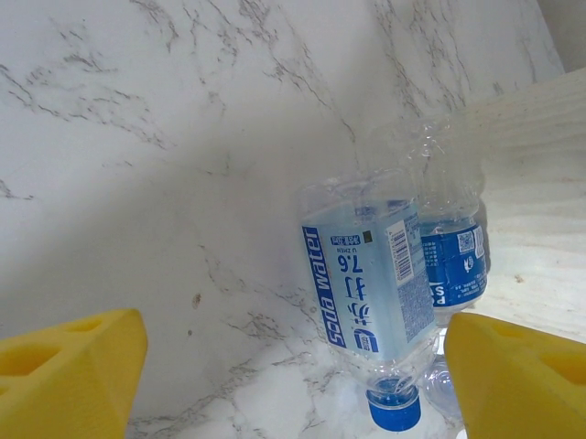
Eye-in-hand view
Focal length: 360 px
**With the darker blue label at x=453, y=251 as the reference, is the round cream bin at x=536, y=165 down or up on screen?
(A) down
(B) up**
(B) up

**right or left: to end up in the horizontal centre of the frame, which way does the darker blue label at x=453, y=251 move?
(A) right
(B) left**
(B) left

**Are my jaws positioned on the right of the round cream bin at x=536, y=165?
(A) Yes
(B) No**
(B) No

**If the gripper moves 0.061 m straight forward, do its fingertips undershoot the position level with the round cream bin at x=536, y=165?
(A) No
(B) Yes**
(B) Yes

